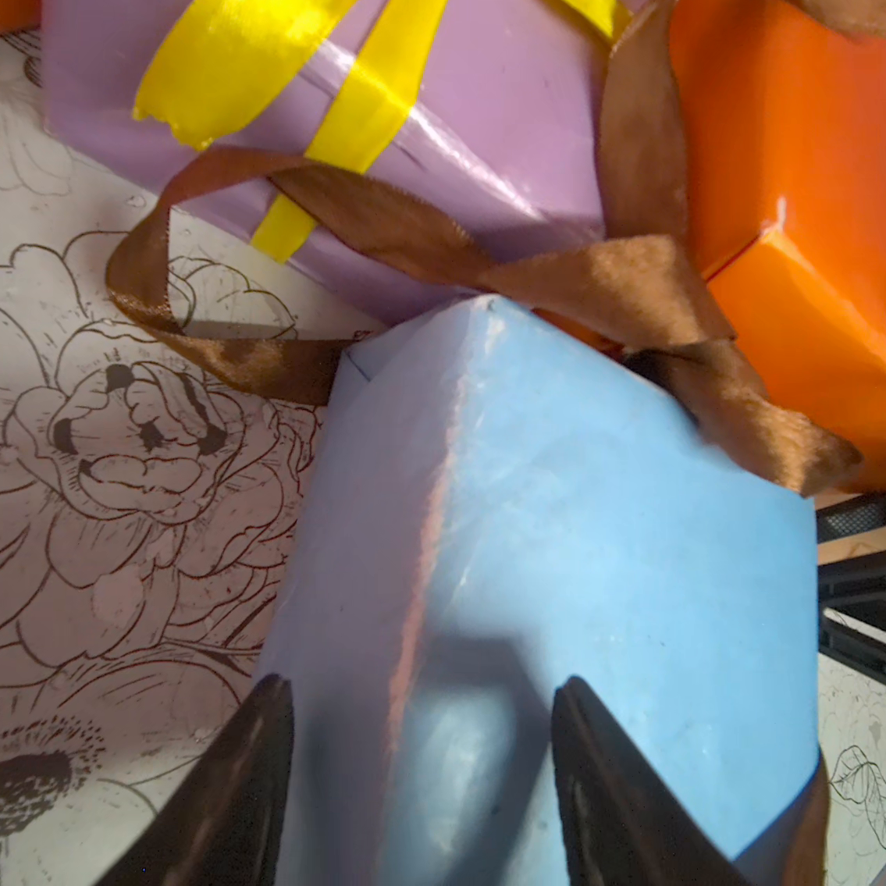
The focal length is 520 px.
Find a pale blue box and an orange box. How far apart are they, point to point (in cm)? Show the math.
Pale blue box: pixel (533, 539), depth ≈ 10.6 cm
Orange box: pixel (835, 155), depth ≈ 12.4 cm
Difference in the image plane ≈ 11.1 cm
Depth difference = 12.4 - 10.6 = 1.8 cm
Distance = sqrt(difference in the image plane^2 + depth difference^2) = sqrt(11.1^2 + 1.8^2) = 11.2 cm
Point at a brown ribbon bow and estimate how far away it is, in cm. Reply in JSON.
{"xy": [627, 286], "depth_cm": 11.1}
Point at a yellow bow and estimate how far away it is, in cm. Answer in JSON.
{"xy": [273, 2], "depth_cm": 9.6}
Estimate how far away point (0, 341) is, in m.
0.131
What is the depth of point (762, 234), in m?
0.107
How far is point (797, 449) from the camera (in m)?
0.136
